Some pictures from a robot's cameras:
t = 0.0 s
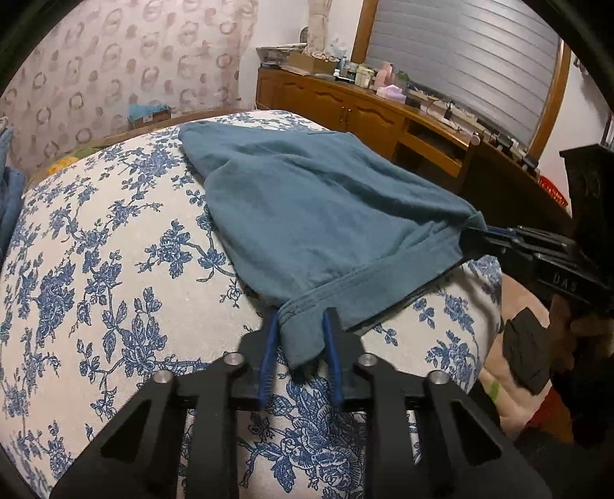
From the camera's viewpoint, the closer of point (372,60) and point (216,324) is point (216,324).
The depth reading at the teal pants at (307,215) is 17.0 cm.
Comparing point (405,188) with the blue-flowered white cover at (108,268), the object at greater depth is point (405,188).
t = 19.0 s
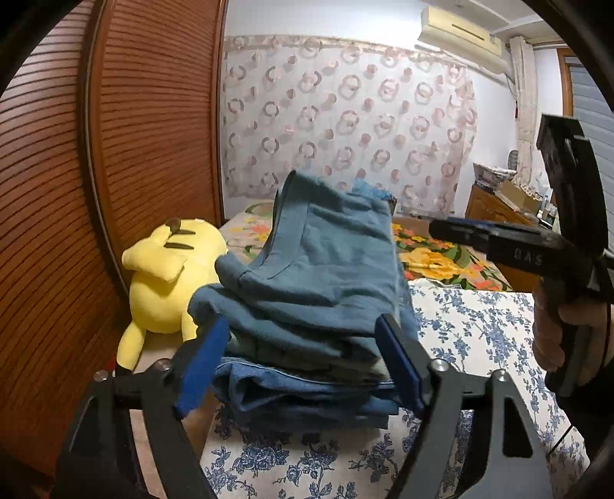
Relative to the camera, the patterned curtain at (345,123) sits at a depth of 166.2 cm.
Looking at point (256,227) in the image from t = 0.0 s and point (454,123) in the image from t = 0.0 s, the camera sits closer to point (256,227) in the image from t = 0.0 s.
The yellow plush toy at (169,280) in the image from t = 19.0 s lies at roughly 40.9 cm from the camera.
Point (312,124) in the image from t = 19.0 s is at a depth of 169.7 cm.
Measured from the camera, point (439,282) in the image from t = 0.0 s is 16.8 cm away.
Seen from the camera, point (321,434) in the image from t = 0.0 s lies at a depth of 9.1 cm.
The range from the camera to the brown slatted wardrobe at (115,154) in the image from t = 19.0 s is 42.7 cm.
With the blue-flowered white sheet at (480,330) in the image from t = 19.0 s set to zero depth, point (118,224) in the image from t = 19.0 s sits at 20.7 cm.
